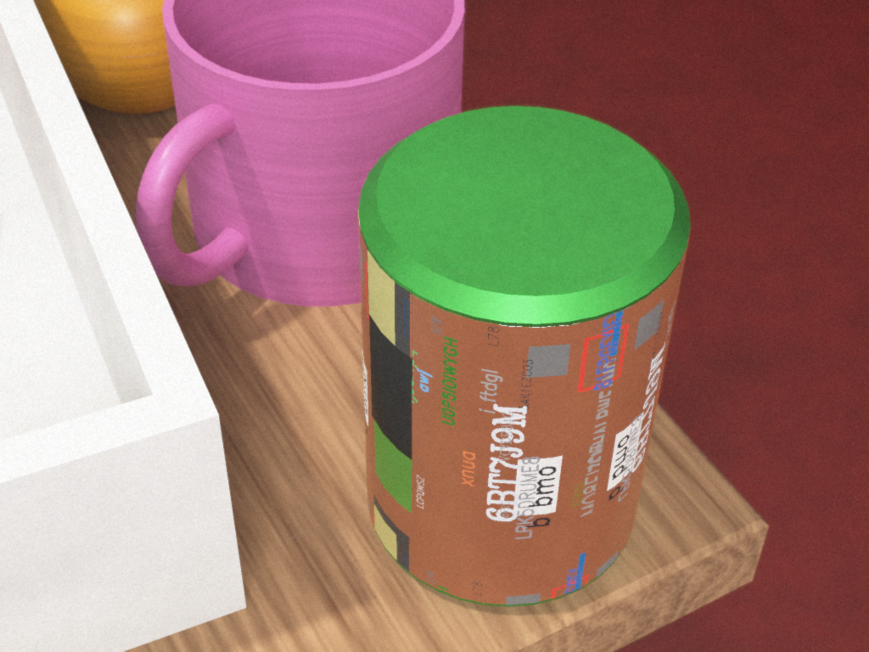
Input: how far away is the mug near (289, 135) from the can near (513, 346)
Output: Approx. 13 centimeters.
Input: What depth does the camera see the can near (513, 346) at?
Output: Approx. 29 centimeters.
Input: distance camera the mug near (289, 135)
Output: Approx. 39 centimeters.
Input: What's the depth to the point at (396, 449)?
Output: Approx. 33 centimeters.
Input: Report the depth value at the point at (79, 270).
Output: Approx. 40 centimeters.
